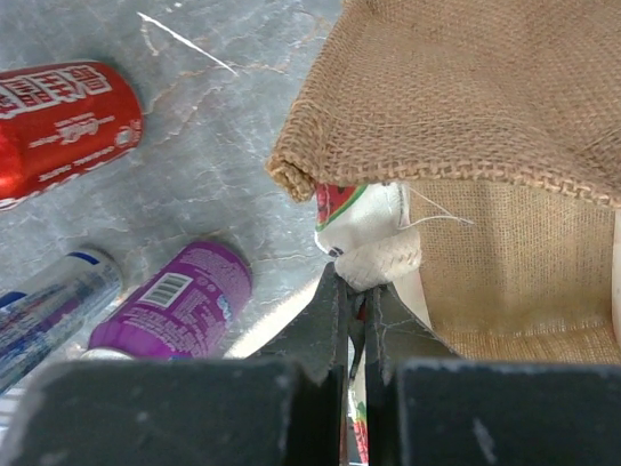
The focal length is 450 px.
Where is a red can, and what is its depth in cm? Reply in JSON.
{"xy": [70, 115], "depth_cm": 23.6}
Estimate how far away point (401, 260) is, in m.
0.121
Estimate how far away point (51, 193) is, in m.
0.347
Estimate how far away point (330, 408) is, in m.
0.048
